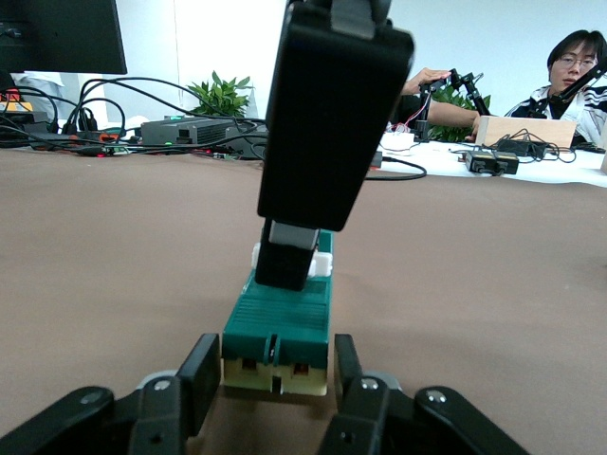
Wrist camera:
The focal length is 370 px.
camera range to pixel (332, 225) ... 5 in.
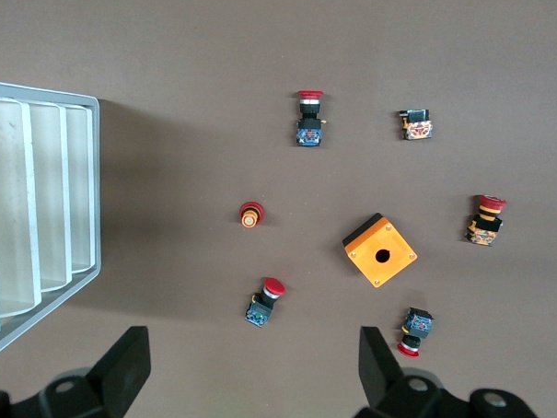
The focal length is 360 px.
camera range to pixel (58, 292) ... 20 in.
